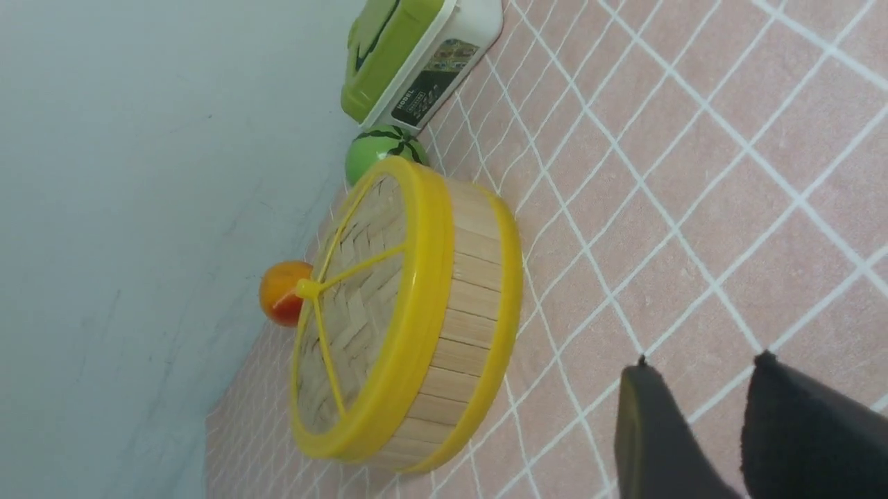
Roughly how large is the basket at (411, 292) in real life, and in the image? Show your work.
Real size ≈ 20.4 cm
Edge pixels: (381, 467), (429, 170)
Apparent size = √((429 - 381)² + (467 - 170)²) = 301 px
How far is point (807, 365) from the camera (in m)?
0.23
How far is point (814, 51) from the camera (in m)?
0.26
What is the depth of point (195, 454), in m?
1.14
